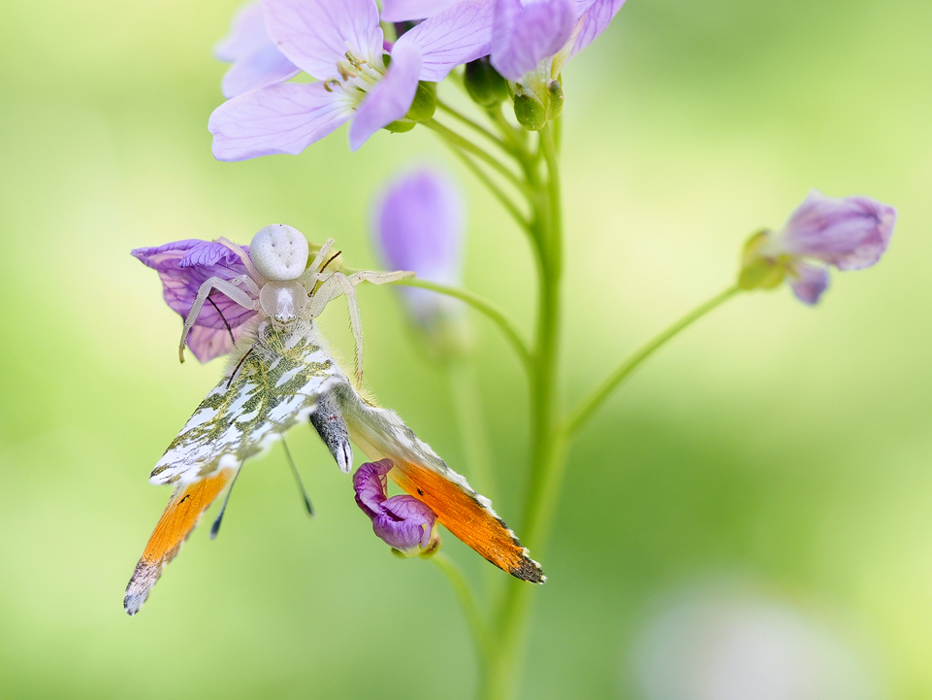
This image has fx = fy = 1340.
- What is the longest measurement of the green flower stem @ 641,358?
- 1.6 cm.
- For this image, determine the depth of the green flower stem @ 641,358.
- 9.6 cm.
